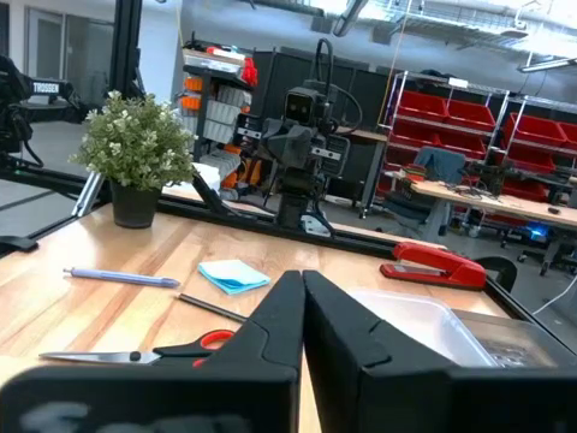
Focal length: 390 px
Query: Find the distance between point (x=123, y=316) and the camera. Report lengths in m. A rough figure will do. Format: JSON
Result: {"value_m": 0.40}
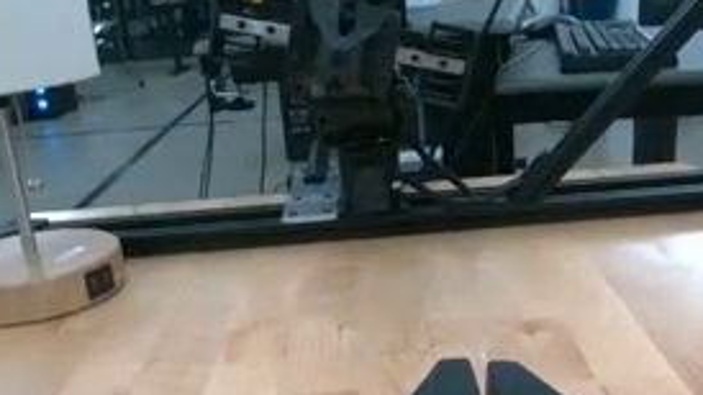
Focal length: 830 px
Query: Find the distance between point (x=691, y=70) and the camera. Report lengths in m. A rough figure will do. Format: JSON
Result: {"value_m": 1.10}
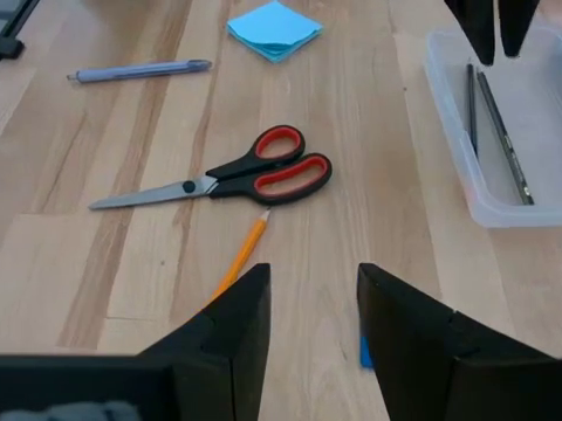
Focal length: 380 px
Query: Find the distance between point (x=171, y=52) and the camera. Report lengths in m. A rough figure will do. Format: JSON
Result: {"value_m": 0.40}
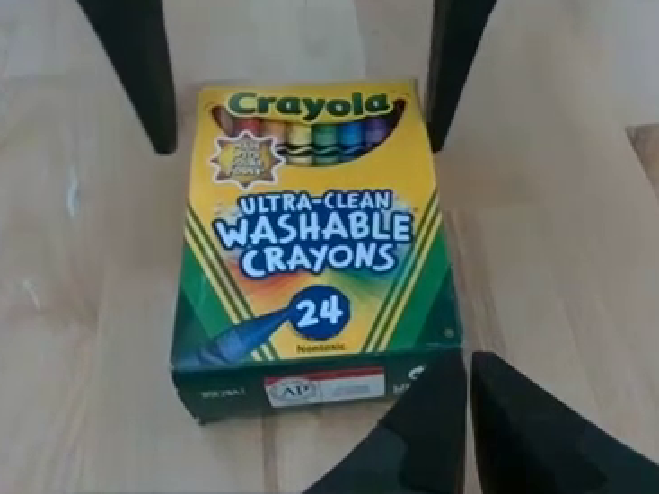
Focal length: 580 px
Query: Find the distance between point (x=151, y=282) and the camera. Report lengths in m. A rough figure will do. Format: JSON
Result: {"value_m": 0.19}
